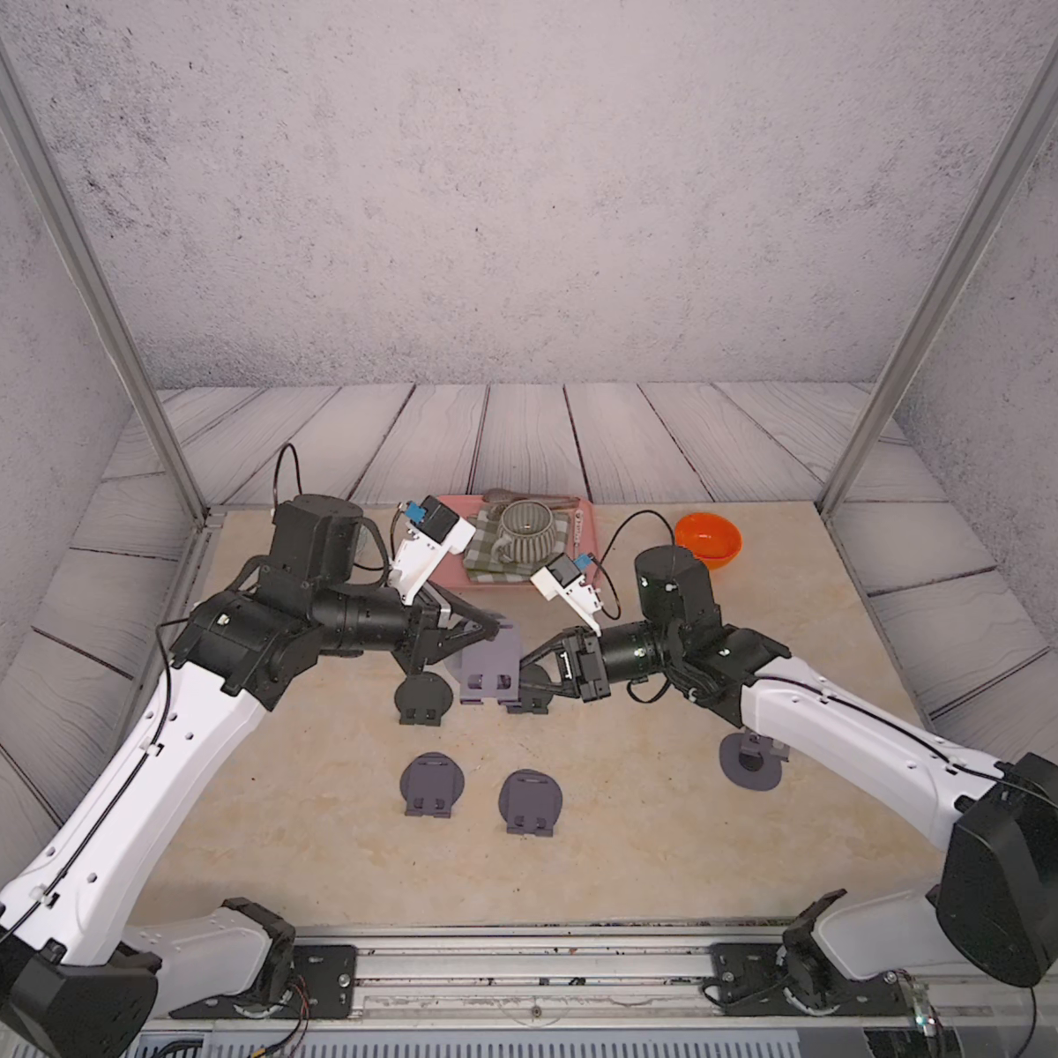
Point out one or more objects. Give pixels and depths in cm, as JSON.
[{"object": "brown wooden spoon", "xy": [500, 495], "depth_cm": 124.0}, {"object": "striped ceramic cup", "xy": [528, 539], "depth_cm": 108.1}]
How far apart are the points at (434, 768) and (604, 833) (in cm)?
23.8
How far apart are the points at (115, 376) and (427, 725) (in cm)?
71.0
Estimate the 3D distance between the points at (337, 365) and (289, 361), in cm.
7.4
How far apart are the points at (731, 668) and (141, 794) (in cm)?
47.6
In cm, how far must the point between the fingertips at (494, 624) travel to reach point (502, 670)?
4.6
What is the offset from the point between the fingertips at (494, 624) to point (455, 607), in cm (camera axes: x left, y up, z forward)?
3.6, 2.0, -4.4
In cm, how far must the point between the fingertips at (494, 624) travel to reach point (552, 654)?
7.9
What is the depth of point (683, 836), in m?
0.855
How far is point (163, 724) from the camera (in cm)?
43.8
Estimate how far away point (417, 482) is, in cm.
123.3
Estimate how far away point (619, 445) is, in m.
1.176
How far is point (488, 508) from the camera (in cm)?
121.3
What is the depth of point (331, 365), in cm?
105.3
